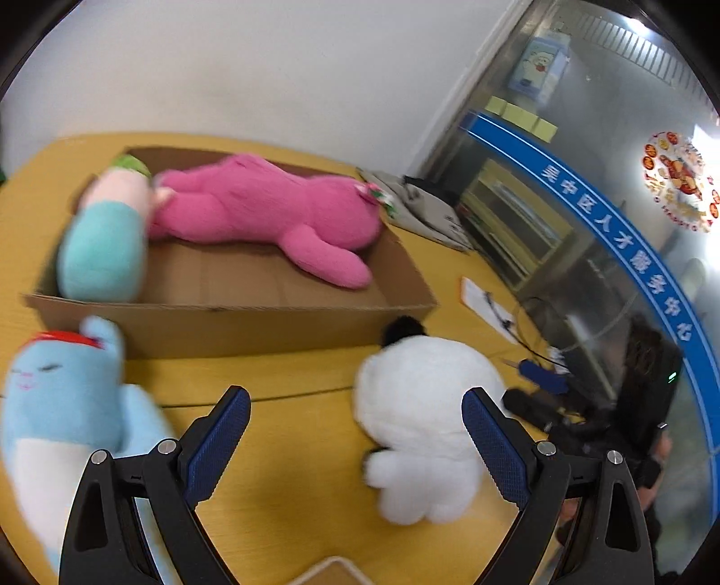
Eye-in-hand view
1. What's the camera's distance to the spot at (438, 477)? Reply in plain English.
The distance between the camera and the spot at (438, 477) comes out to 20.5 cm.
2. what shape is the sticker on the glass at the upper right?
it's roughly round.
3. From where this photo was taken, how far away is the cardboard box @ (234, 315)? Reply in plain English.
From the viewpoint of this photo, the cardboard box @ (234, 315) is 20.0 cm away.
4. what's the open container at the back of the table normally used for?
storing or shipping things
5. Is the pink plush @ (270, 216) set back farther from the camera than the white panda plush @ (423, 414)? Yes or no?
Yes
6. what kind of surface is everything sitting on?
it's all on a yellowish wood-coloured tabletop.
